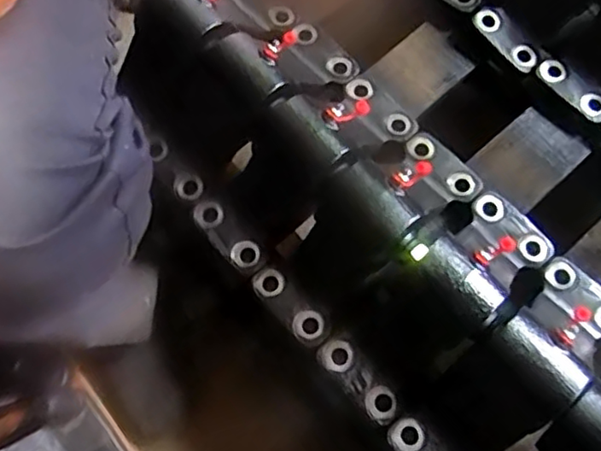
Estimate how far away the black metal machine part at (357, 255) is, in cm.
51.9
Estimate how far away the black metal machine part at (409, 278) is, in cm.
51.2
